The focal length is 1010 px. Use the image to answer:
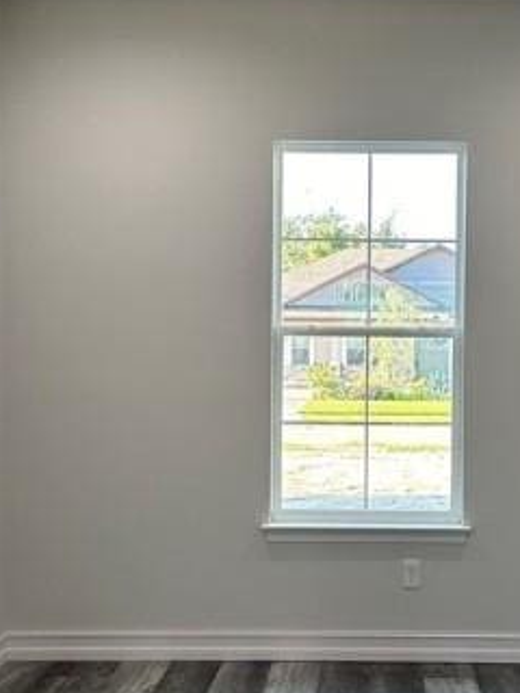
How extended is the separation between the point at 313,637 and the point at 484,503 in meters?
0.96

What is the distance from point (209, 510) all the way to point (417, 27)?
2302mm

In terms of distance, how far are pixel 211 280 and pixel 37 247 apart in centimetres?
77

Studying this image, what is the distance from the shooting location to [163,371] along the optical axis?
453 centimetres

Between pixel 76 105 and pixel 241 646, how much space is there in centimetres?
248

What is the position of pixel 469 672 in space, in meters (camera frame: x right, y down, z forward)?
(0.89, 1.40, 4.23)

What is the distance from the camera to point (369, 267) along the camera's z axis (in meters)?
4.50

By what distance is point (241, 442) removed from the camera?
4490 mm

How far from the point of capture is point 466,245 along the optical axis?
4390 mm

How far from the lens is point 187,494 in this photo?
4519mm

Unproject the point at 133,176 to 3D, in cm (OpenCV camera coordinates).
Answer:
(-54, -74, 454)

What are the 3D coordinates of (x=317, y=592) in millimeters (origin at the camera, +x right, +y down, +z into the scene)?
(258, 1090, 4455)

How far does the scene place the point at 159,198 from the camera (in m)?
4.54

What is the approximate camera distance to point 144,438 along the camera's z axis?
14.9ft

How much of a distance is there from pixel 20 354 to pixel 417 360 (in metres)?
1.75

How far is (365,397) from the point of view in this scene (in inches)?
177

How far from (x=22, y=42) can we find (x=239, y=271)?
1.37 m

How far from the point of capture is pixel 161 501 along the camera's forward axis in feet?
14.9
